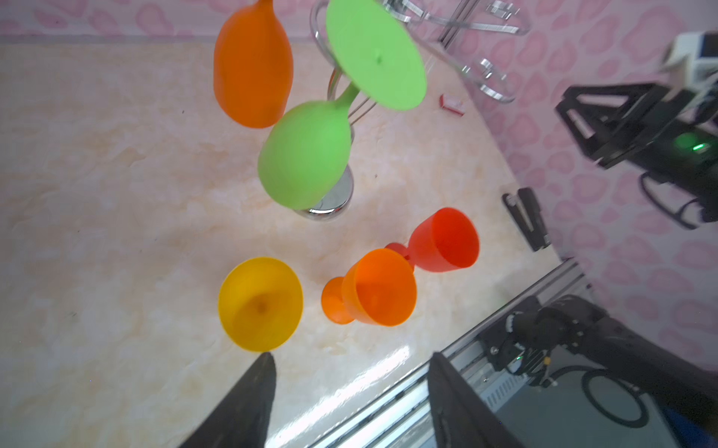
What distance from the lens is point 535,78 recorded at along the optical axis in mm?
656

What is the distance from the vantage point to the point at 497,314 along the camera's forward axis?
0.54 meters

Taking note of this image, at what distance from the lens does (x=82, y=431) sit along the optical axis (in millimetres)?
292

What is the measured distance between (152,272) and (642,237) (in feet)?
3.16

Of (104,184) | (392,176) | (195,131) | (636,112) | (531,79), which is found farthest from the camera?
(531,79)

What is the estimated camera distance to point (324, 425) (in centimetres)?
37.2

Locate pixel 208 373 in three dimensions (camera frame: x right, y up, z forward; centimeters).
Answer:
(-19.5, -19.4, 34.7)

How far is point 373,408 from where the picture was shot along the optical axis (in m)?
0.40

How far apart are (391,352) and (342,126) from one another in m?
0.38

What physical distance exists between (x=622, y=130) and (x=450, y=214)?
0.676 feet

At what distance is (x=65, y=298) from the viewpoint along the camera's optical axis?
324 mm

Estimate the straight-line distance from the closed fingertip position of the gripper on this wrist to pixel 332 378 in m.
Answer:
0.35

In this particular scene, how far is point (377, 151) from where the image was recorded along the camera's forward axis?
57.0 centimetres

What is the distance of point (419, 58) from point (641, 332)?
86.0 centimetres

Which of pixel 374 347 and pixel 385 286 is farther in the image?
pixel 374 347

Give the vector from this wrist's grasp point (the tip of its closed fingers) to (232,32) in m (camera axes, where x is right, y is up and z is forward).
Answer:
(-0.105, 0.213, 0.132)

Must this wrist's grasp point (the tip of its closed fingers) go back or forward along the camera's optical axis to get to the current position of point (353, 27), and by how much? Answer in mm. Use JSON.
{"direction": "forward", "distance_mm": 56}

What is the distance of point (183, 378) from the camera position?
33.7 cm

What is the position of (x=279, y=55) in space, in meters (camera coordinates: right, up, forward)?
(-0.067, 0.152, 0.241)

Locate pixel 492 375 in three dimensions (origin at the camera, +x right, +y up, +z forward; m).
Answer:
(0.278, -0.275, 0.485)

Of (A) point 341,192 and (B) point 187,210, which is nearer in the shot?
(B) point 187,210

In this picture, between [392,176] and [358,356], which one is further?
[392,176]

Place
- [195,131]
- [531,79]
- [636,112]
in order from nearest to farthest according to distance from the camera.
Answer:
[636,112]
[195,131]
[531,79]

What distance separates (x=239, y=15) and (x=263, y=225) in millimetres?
282

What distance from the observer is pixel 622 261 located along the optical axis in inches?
23.61

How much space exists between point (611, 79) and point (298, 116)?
726 mm

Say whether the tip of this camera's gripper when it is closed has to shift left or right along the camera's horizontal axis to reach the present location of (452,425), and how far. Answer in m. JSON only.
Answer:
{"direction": "right", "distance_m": 0.031}
